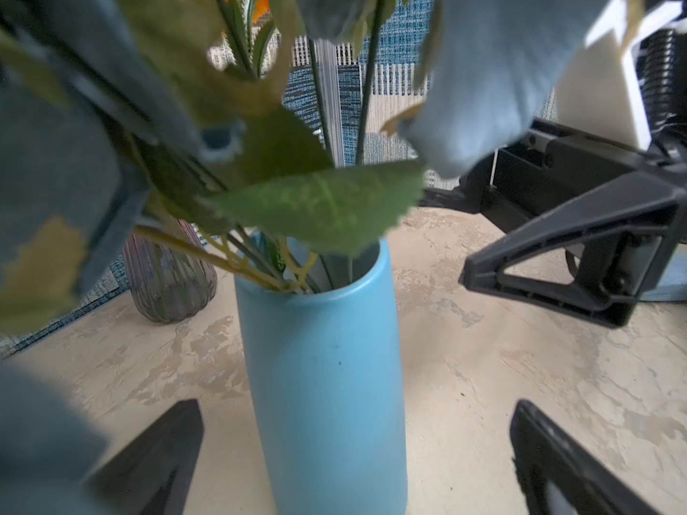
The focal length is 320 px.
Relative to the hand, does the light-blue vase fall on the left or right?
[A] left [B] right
[A]

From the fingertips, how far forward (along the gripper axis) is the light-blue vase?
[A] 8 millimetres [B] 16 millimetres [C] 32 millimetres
[C]

